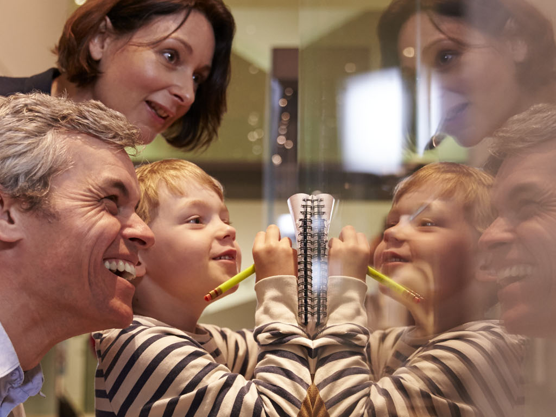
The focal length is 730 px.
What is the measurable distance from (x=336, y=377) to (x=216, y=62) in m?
0.85

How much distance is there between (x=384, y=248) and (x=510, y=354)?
7.1 inches

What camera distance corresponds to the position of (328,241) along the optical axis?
774 millimetres

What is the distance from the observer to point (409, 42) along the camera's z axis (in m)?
0.65

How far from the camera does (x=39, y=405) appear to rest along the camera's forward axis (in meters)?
3.99

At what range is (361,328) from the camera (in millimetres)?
719

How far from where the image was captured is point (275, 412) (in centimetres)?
74

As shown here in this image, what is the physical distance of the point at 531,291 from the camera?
50 cm

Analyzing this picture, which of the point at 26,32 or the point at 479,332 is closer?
the point at 479,332

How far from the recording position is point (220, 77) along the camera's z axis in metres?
1.42

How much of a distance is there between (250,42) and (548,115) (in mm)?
1352

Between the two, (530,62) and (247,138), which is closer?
(530,62)

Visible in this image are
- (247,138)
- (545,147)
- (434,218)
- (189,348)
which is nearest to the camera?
(545,147)

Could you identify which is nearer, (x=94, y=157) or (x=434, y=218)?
(x=434, y=218)

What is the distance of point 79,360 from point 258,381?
3961 millimetres

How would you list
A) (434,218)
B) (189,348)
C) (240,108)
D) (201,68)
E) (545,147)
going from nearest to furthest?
1. (545,147)
2. (434,218)
3. (189,348)
4. (201,68)
5. (240,108)

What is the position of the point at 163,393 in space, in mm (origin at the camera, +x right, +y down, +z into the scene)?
(-130, 210, 815)

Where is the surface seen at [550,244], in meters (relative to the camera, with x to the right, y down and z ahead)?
(0.18, 0.02, 0.49)

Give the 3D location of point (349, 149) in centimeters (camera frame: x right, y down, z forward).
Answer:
(7, -6, 74)

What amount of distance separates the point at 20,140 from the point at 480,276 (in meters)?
0.57

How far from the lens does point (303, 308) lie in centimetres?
77

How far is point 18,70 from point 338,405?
86.1 inches

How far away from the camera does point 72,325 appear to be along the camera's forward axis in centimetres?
87
